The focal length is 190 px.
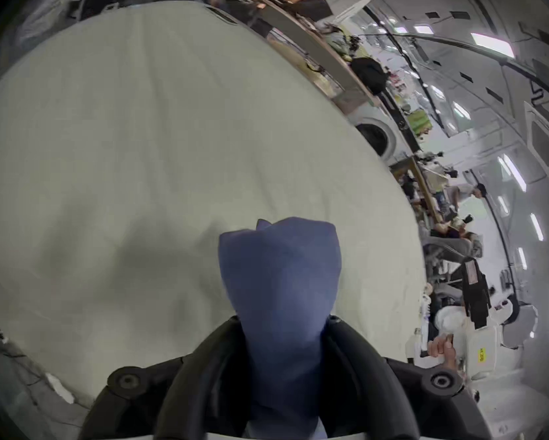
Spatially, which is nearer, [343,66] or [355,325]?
[355,325]

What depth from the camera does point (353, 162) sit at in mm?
622

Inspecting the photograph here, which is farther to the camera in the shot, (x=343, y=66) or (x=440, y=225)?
(x=440, y=225)

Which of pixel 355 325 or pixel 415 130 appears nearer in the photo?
pixel 355 325

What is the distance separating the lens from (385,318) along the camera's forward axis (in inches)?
17.71

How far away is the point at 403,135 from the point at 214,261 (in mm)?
1487

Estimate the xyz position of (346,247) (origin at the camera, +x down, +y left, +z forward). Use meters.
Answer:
(0.063, -0.166, 0.410)

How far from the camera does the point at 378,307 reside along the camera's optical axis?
438 millimetres

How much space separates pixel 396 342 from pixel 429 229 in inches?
53.48

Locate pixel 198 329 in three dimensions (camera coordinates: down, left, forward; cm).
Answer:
(11.7, 8.4, 17.0)

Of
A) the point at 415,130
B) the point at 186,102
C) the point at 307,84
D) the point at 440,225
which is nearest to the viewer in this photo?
the point at 186,102

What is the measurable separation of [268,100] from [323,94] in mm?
545

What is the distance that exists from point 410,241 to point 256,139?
3.318 ft

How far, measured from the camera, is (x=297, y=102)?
0.508 meters

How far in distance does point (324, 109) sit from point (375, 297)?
2.252 ft

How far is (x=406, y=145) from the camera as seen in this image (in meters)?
1.130

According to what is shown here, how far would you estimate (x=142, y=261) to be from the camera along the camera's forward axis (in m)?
0.160

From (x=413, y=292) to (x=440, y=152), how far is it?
548.4 centimetres

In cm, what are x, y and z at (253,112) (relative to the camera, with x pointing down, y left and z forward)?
(-22.0, 4.5, 34.4)

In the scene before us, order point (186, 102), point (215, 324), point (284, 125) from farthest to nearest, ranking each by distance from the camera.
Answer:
point (284, 125)
point (186, 102)
point (215, 324)

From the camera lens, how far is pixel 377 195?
0.685 metres

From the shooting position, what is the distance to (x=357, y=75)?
83.2cm

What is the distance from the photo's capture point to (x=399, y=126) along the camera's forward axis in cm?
103.2
